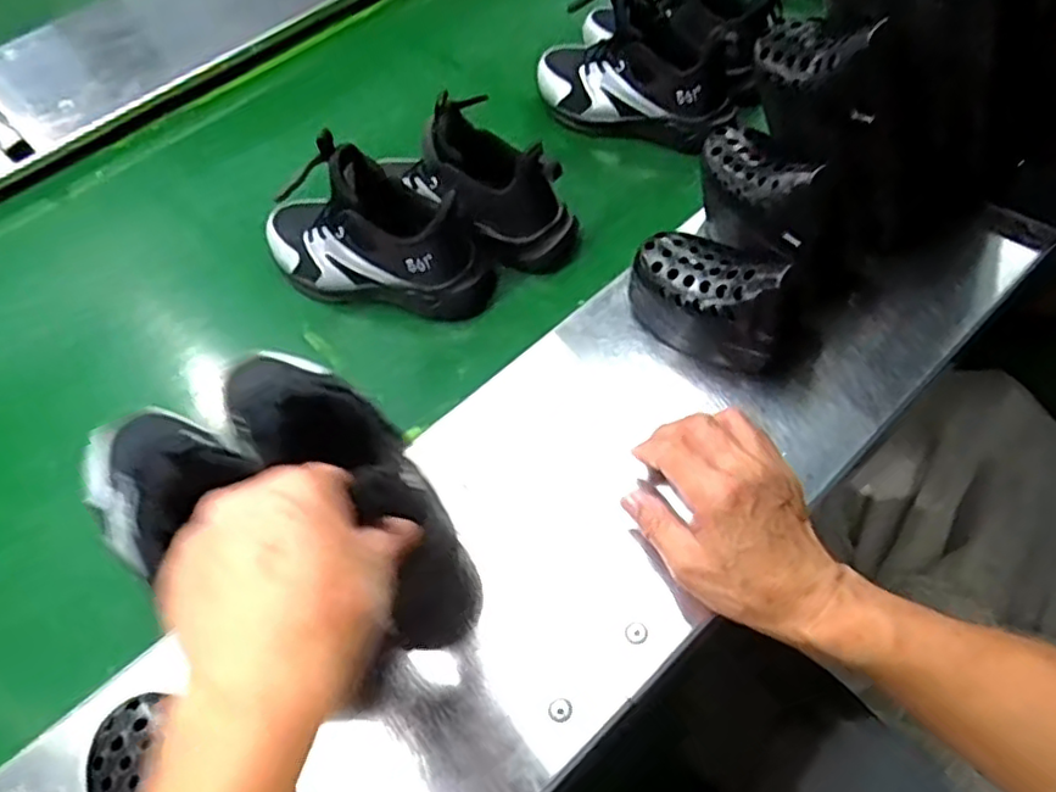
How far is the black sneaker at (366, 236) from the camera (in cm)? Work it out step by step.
Edges: (279, 196), (487, 305)
True size across the view: about 18.9 cm
Size in the image = sqrt((487 - 279)^2 + (305 - 196)^2) = 235 px
Focal length: about 730 px
Distance = focal length * true size / size in the image = 730 * 18.9 / 235 = 58.7 cm
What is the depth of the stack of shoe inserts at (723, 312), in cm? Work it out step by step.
Edges: (629, 280), (795, 321)
True size across the view: about 12.1 cm
Size in the image = sqrt((795 - 629)^2 + (321 - 280)^2) = 171 px
Distance = focal length * true size / size in the image = 730 * 12.1 / 171 = 51.7 cm
